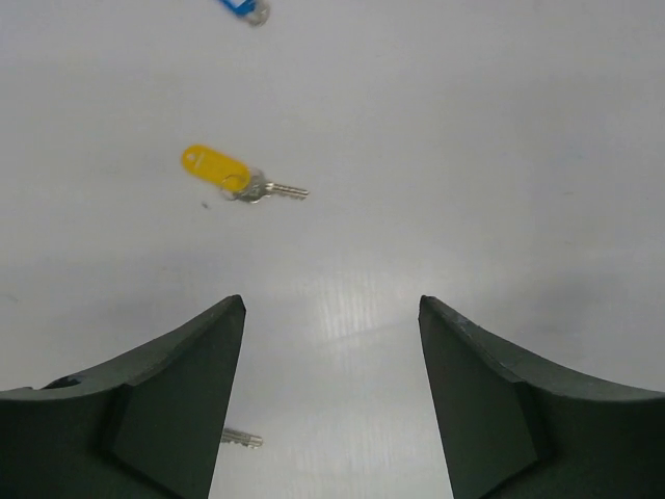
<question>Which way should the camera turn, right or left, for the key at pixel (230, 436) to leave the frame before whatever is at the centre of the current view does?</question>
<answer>right</answer>
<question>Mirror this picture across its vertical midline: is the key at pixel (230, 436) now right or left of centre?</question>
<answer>right</answer>
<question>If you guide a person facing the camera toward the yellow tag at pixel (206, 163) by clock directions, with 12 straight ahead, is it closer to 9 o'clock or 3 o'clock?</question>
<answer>3 o'clock</answer>
